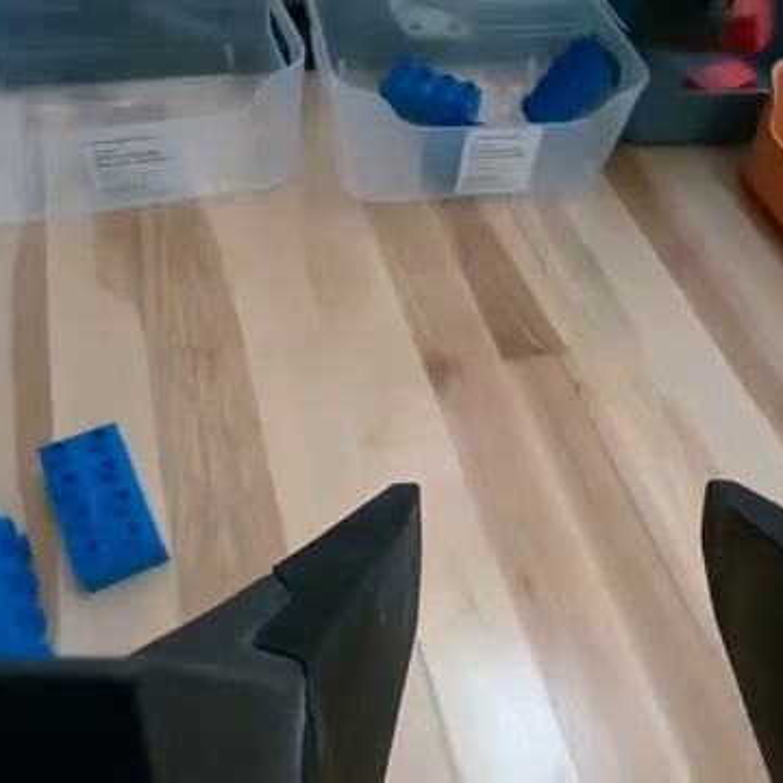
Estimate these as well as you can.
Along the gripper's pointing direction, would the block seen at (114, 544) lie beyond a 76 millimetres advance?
Yep
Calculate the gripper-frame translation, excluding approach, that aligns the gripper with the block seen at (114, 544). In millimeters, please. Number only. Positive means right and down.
(-160, +95)
